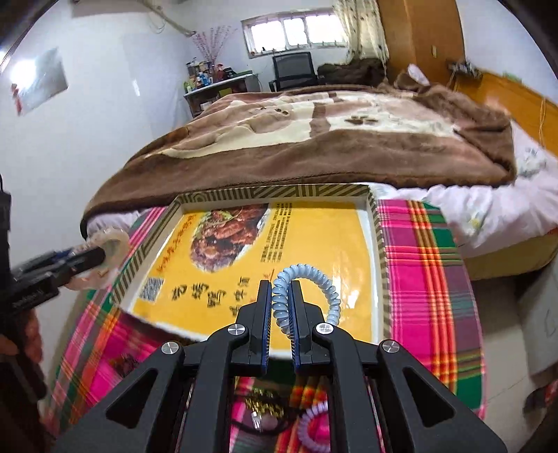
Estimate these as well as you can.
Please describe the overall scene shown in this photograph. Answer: The photograph shows a bedroom in which a shallow, mostly yellow tray rests on a surface with a plaid covering, with dark gripper jaws in the foreground. A pale blue coiled band is seen near the tips of the jaws, and other small items lie in front of the tray. A bed with a brown and cream blanket, a window and a dark chair are visible behind.
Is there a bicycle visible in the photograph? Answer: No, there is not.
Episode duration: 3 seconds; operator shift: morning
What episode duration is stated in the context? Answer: 3 seconds
camera to the point at (325, 92) distance pls
Roughly is fine. Answer: 128 cm.
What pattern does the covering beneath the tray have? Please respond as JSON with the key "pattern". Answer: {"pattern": "plaid"}
